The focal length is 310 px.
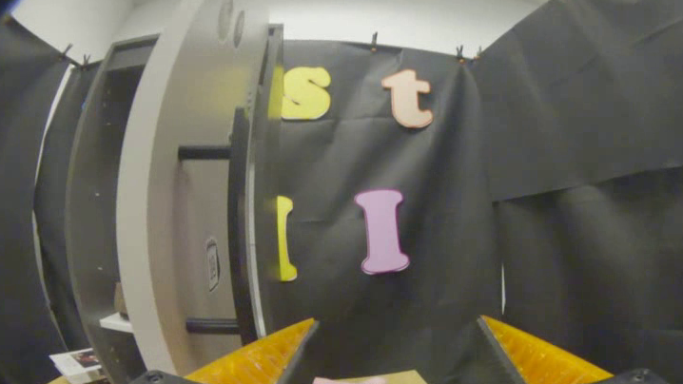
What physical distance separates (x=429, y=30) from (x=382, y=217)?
4.635 feet

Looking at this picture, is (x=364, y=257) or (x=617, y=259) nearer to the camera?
(x=617, y=259)

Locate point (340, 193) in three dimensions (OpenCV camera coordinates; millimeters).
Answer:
(-6, 5, 1060)

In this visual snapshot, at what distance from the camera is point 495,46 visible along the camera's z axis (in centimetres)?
102.6

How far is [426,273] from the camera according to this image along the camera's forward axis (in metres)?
1.052

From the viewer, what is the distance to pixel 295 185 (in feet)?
3.474

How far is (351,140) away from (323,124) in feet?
0.400

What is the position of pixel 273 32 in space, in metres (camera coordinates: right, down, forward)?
(-0.145, -0.352, 0.523)

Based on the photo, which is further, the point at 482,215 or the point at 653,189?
the point at 482,215

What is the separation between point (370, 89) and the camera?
114.0 cm

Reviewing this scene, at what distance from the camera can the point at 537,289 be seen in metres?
0.833

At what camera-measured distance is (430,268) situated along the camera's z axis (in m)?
1.056

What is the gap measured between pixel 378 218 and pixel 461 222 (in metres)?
0.325

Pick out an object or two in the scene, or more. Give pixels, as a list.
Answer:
- shoe cabinet door (181, 172)
- printed leaflet (79, 364)

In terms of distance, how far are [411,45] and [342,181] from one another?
784 mm

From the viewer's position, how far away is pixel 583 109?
0.636m

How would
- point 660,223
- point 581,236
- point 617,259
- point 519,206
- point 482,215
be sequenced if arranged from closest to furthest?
point 660,223
point 617,259
point 581,236
point 519,206
point 482,215

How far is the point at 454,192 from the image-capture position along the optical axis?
110.6cm
